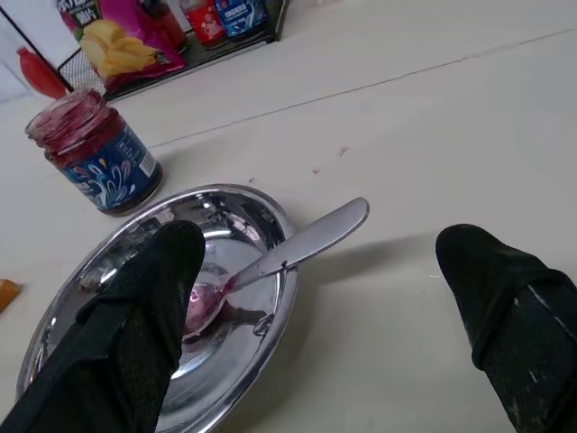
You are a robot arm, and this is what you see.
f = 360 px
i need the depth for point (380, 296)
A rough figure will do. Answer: Approx. 14 centimeters.
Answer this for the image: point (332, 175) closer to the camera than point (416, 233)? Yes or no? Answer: No.
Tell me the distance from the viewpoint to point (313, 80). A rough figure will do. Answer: Approx. 31 centimeters.
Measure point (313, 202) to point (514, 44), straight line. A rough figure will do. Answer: Approx. 18 centimeters.
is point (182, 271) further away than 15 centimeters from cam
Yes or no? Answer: No.
